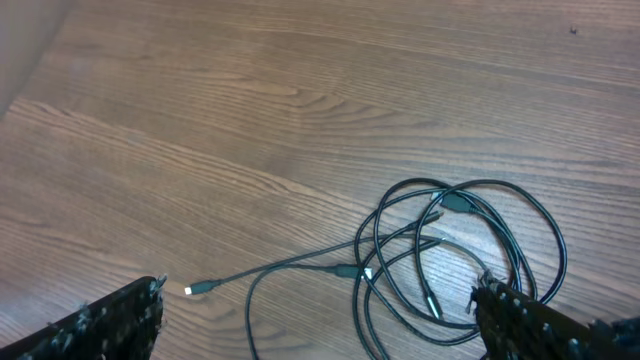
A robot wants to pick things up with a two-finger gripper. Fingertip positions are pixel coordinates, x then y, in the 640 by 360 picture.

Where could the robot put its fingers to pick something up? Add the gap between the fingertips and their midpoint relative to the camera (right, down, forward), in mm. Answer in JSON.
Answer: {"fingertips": [[367, 259], [393, 254]], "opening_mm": 28, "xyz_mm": [63, 81, 348]}

